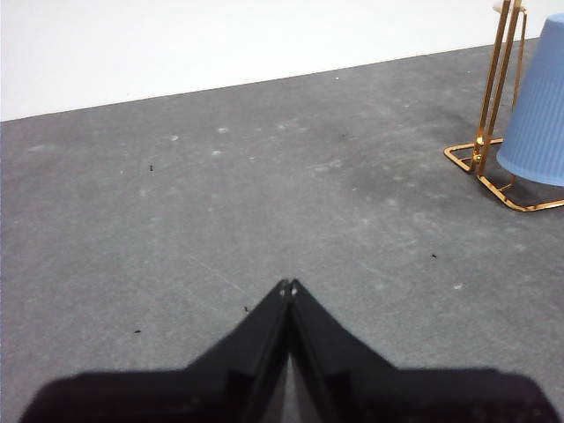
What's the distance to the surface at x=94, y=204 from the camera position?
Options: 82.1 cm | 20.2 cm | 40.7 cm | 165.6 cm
40.7 cm
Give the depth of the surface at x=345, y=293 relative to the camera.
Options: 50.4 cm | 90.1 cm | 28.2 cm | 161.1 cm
28.2 cm
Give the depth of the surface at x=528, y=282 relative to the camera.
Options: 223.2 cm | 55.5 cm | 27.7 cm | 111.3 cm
27.7 cm
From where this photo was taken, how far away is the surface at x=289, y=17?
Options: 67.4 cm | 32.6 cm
67.4 cm
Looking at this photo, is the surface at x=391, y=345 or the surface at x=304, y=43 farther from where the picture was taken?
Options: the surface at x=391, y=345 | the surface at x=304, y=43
the surface at x=304, y=43
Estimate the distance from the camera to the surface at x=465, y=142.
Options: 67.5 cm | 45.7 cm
45.7 cm
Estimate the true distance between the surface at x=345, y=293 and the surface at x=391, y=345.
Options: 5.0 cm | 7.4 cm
5.0 cm
